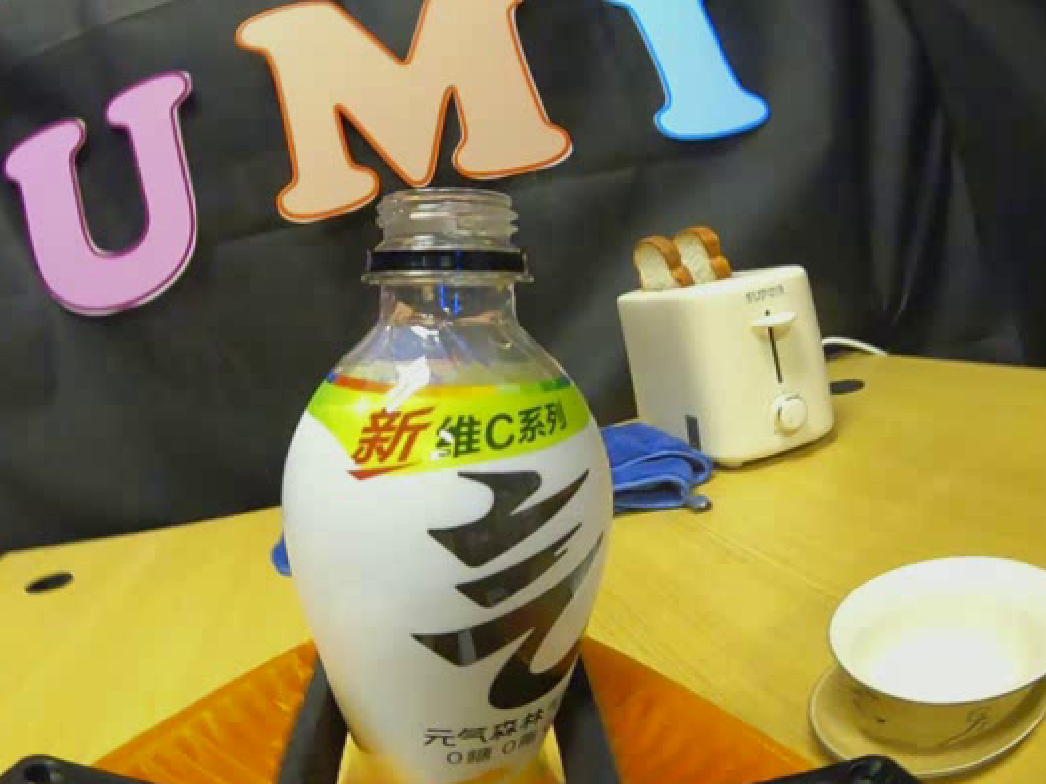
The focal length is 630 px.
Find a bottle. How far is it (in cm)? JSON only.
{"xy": [443, 483], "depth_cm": 8.4}
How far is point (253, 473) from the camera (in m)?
0.709
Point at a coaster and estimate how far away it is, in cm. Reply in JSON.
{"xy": [830, 707], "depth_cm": 16.4}
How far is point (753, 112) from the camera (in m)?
0.727
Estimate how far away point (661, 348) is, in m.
0.532
